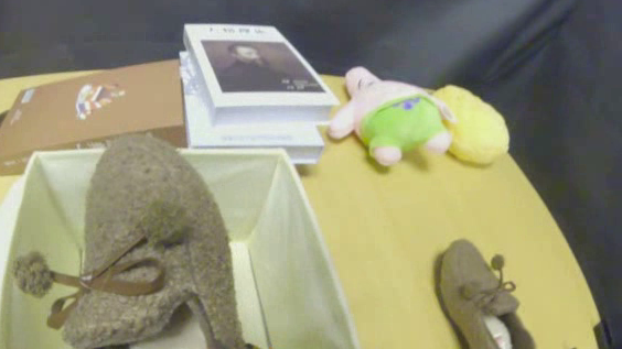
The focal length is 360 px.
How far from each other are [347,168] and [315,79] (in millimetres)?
165

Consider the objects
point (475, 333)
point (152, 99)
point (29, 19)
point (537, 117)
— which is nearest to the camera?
point (475, 333)

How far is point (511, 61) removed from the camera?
1.02m

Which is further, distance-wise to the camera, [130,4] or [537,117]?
[537,117]

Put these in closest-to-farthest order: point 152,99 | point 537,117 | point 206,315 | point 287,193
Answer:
point 206,315 → point 287,193 → point 152,99 → point 537,117

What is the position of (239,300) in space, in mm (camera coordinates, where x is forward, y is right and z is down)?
(337, -69, 145)

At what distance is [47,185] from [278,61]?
0.41 m

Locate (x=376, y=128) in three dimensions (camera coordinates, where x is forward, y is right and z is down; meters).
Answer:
(0.565, 0.105, -0.085)

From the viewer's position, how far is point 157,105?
0.43 meters

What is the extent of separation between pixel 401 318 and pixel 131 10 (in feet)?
2.69

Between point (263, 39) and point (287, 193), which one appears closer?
point (287, 193)

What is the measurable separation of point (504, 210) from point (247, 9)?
0.71 meters

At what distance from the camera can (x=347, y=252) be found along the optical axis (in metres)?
0.43

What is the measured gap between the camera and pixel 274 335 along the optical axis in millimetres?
301

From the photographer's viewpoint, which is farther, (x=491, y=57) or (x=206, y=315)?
(x=491, y=57)

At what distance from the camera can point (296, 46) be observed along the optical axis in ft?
2.79

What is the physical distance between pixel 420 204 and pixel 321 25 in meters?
0.55

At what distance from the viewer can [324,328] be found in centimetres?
21.0

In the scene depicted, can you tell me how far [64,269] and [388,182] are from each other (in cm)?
47.3

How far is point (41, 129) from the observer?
1.226 ft

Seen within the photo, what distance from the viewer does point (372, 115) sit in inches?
22.48

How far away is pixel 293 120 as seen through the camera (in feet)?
1.56

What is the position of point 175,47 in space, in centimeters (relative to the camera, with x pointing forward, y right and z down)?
(75.6, -29.7, -34.8)
